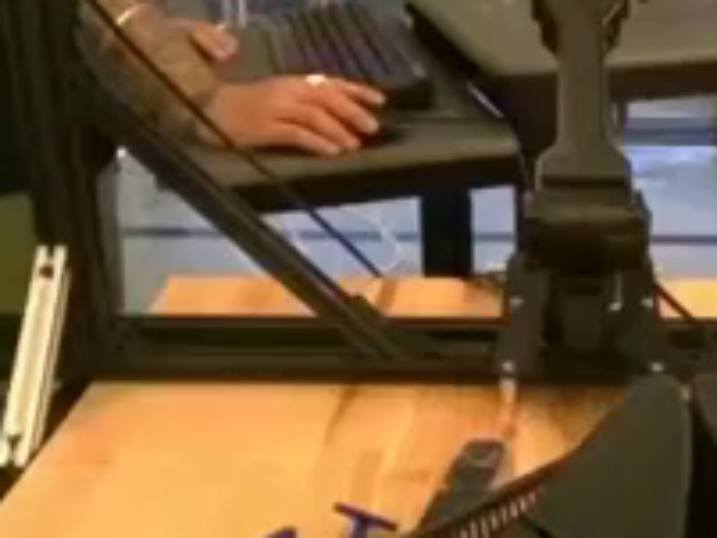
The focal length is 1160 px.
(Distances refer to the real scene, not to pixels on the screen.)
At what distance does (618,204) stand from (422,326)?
19.5 centimetres

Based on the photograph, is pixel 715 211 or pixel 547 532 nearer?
pixel 547 532

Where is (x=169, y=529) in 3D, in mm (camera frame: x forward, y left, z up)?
(728, 107, -154)

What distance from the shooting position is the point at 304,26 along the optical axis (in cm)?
142.9

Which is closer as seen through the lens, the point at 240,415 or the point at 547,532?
the point at 547,532

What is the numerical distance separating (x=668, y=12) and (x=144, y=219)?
6.168ft

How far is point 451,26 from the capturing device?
4.143 ft

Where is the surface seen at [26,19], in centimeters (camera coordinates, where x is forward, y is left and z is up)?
(77.3, 20.2, 15.8)

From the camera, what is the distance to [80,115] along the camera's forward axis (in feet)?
2.670

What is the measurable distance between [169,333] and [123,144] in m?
0.170

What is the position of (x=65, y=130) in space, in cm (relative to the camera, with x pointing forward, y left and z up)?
(81.0, 18.6, 9.3)

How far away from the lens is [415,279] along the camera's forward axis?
1.018 m

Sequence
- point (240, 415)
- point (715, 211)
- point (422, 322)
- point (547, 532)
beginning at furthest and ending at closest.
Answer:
point (715, 211) > point (422, 322) > point (240, 415) > point (547, 532)

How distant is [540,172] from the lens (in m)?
0.795

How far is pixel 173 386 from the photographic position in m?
0.886

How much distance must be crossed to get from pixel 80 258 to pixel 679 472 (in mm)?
806

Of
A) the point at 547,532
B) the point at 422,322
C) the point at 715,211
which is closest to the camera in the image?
the point at 547,532

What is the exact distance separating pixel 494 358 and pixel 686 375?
14.0 centimetres

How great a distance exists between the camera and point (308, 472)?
0.771 meters

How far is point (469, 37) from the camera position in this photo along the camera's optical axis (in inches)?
47.60

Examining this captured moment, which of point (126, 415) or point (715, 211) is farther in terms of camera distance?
point (715, 211)

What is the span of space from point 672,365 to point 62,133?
1.465 feet

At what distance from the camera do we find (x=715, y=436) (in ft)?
0.284
